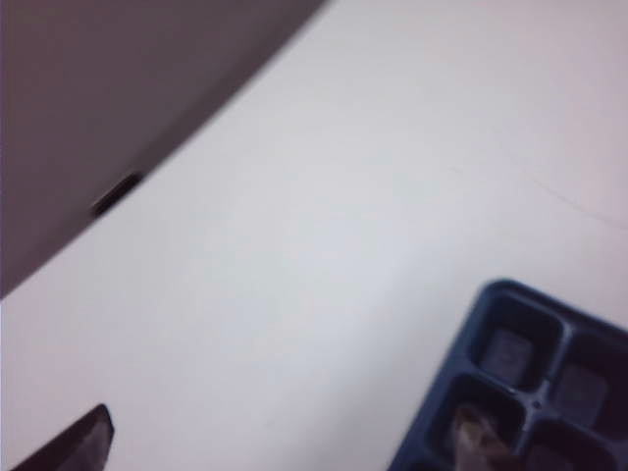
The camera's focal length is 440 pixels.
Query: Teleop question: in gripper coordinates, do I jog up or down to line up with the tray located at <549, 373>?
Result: You'd move down.
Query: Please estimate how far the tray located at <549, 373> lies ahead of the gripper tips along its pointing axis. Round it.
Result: 0.06 meters in the pointing direction.
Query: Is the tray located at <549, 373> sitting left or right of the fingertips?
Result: Hmm, right.
